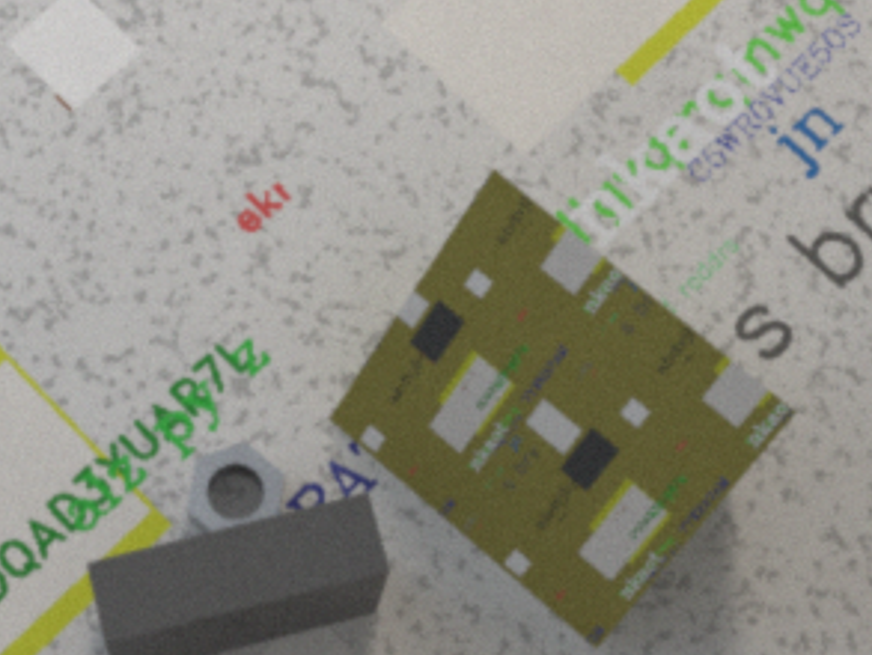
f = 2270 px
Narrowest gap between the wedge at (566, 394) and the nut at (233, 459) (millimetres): 23
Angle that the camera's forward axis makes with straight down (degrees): 17
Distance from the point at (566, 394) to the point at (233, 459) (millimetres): 98
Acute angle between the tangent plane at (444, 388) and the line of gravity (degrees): 36
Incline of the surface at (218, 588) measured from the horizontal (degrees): 0
